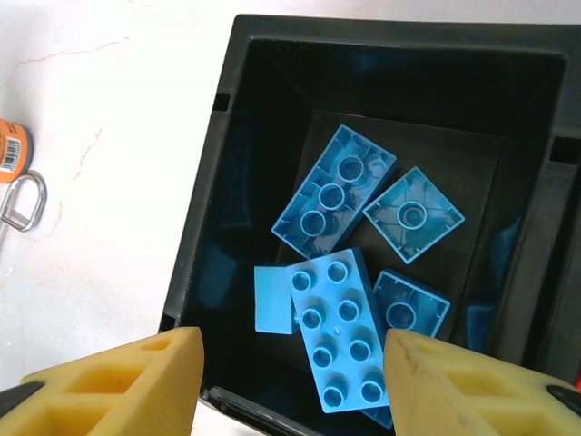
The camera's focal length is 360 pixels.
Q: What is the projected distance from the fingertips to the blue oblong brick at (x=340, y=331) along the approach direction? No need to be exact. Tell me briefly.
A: About 4 cm.
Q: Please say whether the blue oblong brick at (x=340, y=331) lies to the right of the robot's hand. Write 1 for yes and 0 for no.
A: 1
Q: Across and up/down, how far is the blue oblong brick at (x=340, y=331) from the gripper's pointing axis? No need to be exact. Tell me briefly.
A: Go 2 cm to the right and 4 cm down.
